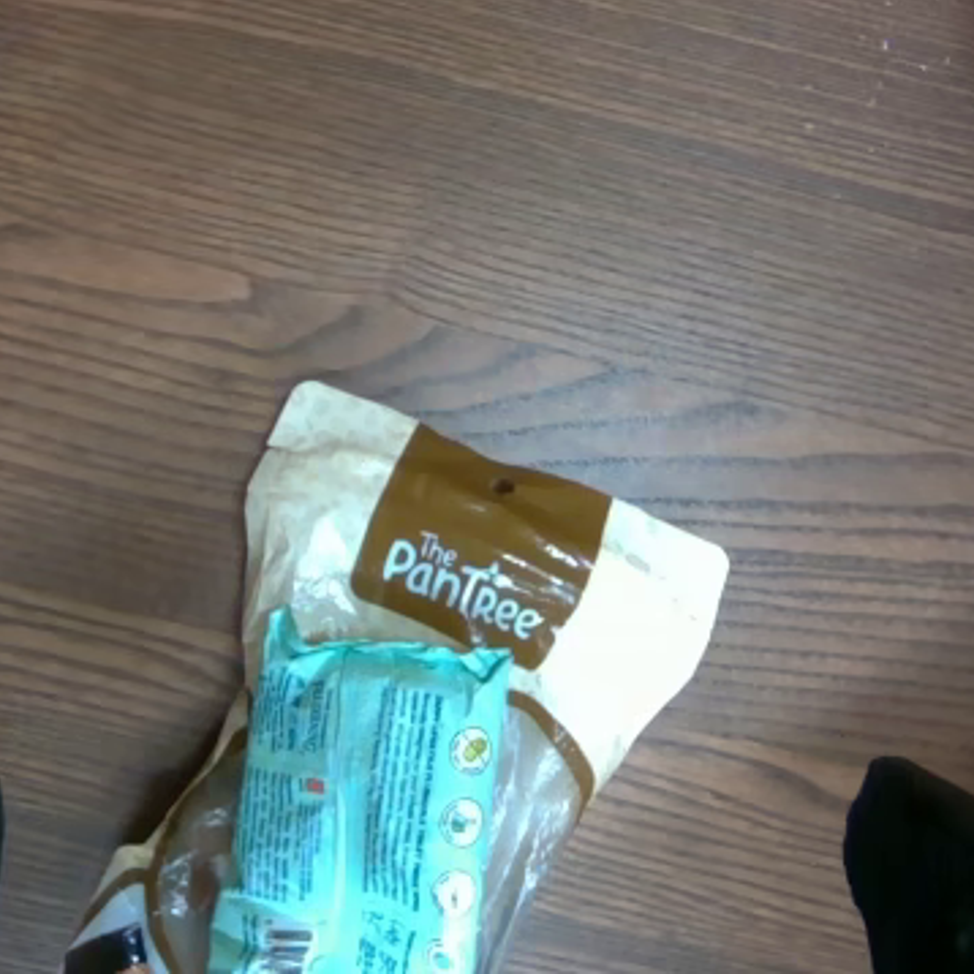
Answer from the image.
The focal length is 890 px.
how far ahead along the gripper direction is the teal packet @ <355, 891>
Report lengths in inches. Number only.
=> 4
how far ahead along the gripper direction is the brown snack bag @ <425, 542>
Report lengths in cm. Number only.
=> 17
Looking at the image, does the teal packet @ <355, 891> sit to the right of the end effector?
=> nope
